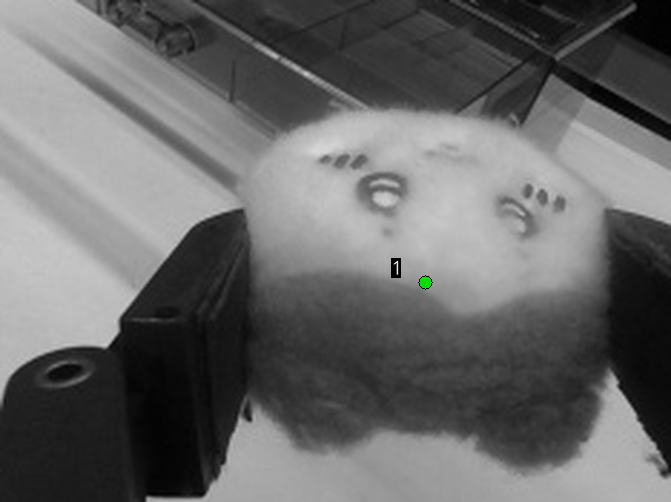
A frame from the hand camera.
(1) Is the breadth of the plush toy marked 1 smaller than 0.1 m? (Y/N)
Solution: Y
